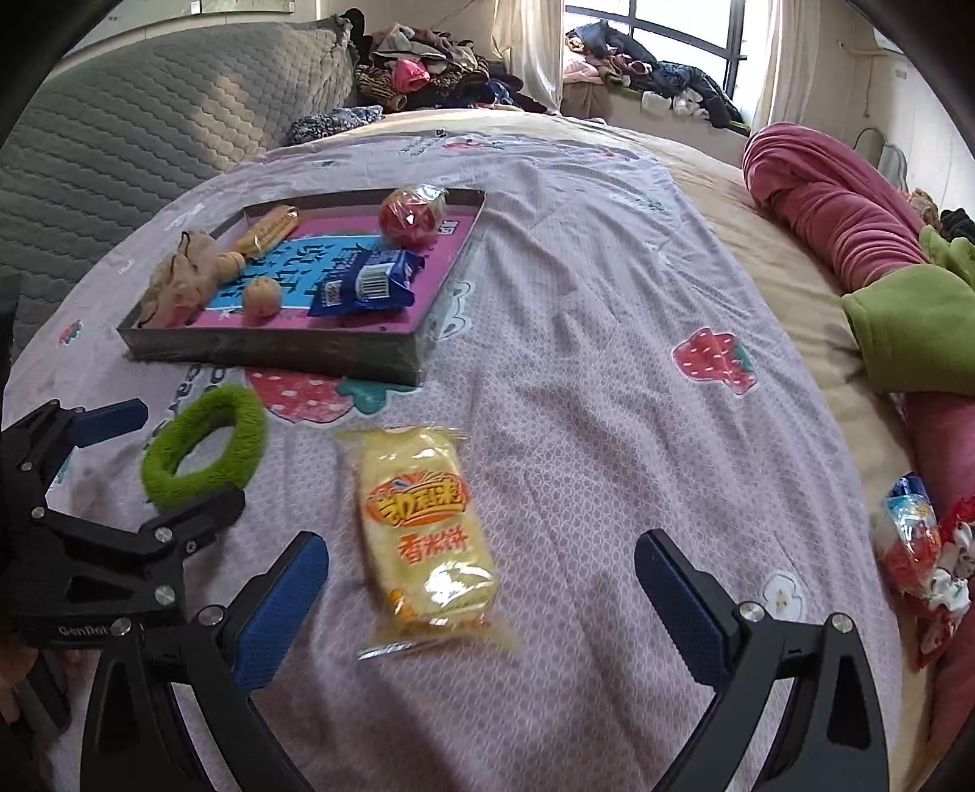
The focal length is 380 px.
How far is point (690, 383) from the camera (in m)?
0.19
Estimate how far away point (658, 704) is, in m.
0.09
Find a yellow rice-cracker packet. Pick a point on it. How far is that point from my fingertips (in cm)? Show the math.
Where the fingertips would meet: pixel (487, 529), depth ≈ 12.9 cm
Yellow rice-cracker packet: pixel (428, 554), depth ≈ 11.4 cm
Ahead = object depth - fingertip depth = 11.4 - 12.9 = -1.5 cm
Right of the fingertips ≈ -1.9 cm
Down from the fingertips ≈ 0.4 cm
Total distance = √(ahead² + right² + down²) = √((-1.5)² + (-1.9)² + 0.4²) = 2.5 cm
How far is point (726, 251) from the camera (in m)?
0.32
